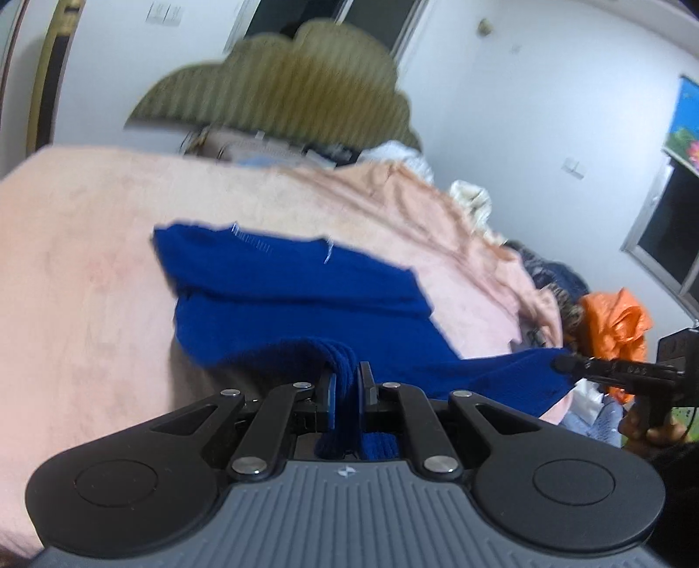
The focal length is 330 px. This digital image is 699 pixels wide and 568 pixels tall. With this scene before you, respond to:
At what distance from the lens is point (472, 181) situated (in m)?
2.27

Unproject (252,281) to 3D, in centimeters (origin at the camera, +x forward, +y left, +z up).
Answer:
(43.9, 12.8, 1.2)

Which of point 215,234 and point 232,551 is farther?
point 215,234

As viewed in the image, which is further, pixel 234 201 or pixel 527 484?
pixel 234 201

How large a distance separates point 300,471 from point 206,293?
0.36m

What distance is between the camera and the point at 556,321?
28.75 inches

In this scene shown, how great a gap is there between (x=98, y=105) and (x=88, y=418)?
4.944 ft

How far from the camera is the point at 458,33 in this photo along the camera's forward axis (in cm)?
181.1

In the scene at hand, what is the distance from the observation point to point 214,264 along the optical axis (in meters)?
0.43

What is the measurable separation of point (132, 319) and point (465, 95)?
2.73m

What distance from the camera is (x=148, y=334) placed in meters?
0.30

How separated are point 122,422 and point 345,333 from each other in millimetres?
297

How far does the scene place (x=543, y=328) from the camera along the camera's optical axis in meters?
0.71

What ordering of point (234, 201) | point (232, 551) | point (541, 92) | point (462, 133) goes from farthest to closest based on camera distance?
point (462, 133) > point (541, 92) > point (234, 201) > point (232, 551)

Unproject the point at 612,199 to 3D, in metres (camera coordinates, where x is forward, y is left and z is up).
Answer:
(1.532, -1.736, 0.590)

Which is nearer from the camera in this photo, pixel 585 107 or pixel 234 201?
pixel 234 201

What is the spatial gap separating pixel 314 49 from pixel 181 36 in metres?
0.72

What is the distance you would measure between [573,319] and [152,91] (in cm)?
183.0

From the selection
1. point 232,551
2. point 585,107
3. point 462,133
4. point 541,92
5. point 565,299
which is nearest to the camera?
point 232,551

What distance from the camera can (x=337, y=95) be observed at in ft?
5.48

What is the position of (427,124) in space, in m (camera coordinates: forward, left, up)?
(2.280, -0.651, 1.310)

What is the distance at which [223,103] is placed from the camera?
52.90 inches

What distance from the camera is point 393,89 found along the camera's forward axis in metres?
1.87
